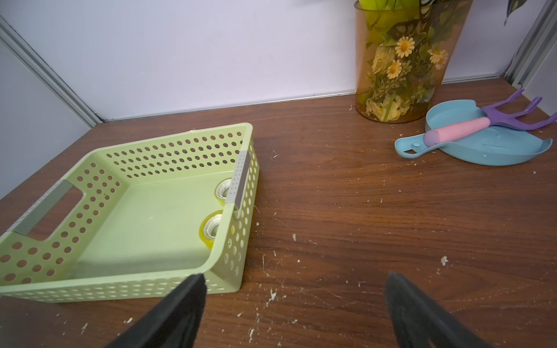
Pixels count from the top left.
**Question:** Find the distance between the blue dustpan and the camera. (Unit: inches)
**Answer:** 11.3 inches.

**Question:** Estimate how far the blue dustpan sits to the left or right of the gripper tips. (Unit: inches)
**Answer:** Right: 12.0 inches.

